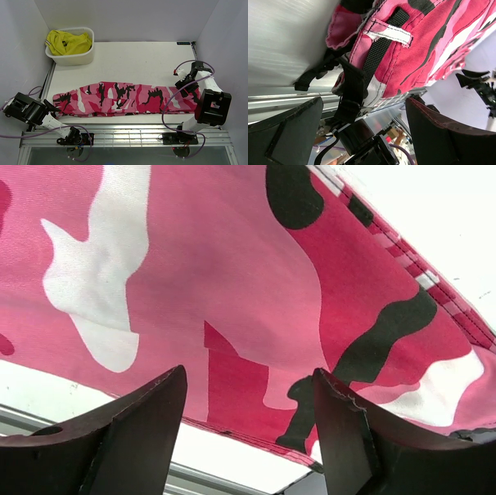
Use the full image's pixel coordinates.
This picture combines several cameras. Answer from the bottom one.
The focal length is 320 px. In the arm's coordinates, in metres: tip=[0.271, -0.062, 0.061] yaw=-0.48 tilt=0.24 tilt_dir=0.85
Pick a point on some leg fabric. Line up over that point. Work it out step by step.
Leg fabric: pixel (246, 278)
Where the gripper would land: (246, 326)
Offset right in the image: about 0.000 m
Offset up in the image: about 0.027 m
Image right, in the arm's axes = (cos(yaw), sin(yaw)) = (cos(-0.48), sin(-0.48)) = (0.887, -0.462)
Image up, in the arm's axes = (-sin(yaw), cos(yaw)) = (0.462, 0.887)
Move = offset right * image right + offset up * image up = 0.000 * (0.887, -0.462) + 0.027 * (0.462, 0.887) = (0.012, 0.024) m
New position = tip + move = (0.271, -0.062) + (0.012, 0.024) = (0.283, -0.038) m
Length of the move = sqrt(0.012^2 + 0.024^2) = 0.027 m
Lined up before the move (within 0.02 m)? 0.027 >= 0.02, so no
